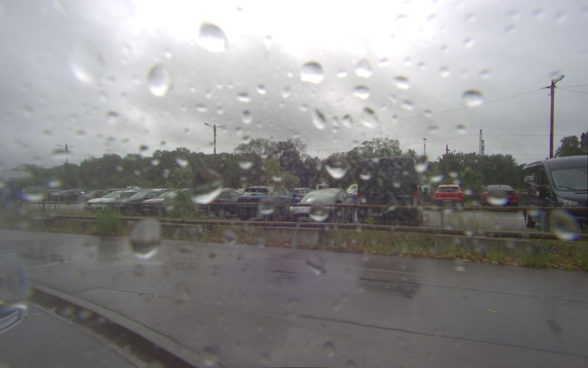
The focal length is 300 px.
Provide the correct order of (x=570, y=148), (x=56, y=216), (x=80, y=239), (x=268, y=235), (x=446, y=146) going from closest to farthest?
(x=268, y=235) < (x=80, y=239) < (x=56, y=216) < (x=446, y=146) < (x=570, y=148)

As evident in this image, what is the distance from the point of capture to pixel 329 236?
7.59 meters

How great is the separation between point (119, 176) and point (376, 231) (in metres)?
43.1

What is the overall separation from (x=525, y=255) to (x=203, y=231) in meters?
7.76

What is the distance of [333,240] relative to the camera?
7121 millimetres

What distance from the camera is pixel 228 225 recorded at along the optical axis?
9.82 m

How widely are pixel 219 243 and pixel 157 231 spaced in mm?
3171

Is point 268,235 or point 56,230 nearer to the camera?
point 268,235

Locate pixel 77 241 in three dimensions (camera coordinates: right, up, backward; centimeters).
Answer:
(-643, -147, -893)

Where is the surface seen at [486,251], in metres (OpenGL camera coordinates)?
(3.64, -1.12, -5.70)

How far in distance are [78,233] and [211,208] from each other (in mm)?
5165

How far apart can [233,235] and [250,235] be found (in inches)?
44.7

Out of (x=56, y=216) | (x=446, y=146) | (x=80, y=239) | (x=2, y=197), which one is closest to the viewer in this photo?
(x=80, y=239)

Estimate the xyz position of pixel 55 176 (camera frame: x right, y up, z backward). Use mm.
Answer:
(-14467, 761, -18184)

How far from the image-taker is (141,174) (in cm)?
7249

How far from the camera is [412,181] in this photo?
9553 mm

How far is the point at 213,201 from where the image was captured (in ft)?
46.7

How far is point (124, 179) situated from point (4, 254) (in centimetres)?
3858

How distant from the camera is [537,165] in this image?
396 inches

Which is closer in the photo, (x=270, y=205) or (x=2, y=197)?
(x=270, y=205)

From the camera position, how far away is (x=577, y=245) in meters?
5.04

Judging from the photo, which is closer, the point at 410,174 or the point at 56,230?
the point at 410,174

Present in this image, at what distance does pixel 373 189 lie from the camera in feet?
32.7
